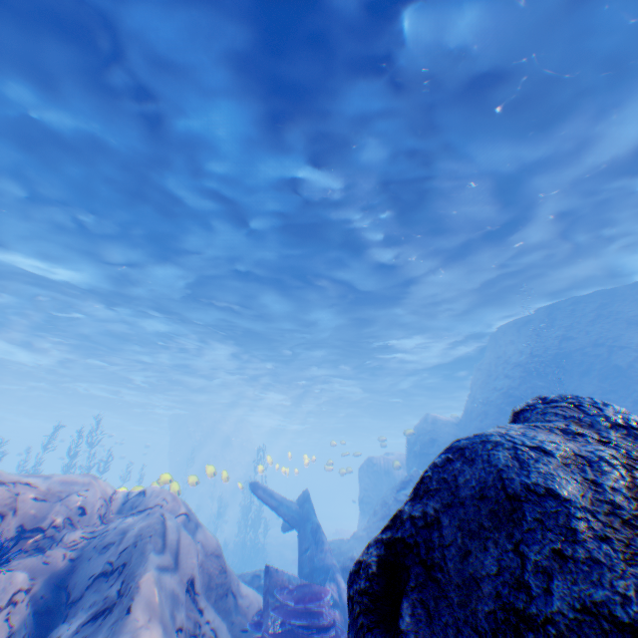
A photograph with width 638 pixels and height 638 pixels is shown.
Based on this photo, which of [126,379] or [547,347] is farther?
[126,379]

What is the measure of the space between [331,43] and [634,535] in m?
8.88

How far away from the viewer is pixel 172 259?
1369 centimetres

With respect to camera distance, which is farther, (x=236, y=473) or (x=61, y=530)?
(x=236, y=473)

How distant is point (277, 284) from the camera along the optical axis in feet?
49.6

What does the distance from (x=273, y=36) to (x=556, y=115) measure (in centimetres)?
710

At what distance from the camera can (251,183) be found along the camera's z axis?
1013cm

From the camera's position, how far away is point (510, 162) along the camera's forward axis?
30.2ft

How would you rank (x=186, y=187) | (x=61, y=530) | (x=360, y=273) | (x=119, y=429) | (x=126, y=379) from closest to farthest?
1. (x=61, y=530)
2. (x=186, y=187)
3. (x=360, y=273)
4. (x=126, y=379)
5. (x=119, y=429)

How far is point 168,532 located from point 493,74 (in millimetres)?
11627

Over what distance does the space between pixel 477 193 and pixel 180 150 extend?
912cm

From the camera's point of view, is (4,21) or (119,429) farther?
(119,429)

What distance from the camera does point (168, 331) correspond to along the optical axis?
794 inches

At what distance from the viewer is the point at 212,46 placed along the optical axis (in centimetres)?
699

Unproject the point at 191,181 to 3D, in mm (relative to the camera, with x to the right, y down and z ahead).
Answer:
(-4040, -4357, 10141)

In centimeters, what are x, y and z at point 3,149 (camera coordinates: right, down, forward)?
(-923, -497, 934)

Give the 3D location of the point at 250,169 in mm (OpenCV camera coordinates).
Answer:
(-2074, -4526, 9688)

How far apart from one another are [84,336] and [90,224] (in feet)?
41.4

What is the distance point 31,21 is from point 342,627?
1441cm

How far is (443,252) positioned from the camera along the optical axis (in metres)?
12.7

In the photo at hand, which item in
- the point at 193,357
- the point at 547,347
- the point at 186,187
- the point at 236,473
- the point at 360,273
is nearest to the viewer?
the point at 186,187

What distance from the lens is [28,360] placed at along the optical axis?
26.0m

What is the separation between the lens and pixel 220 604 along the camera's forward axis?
279 inches
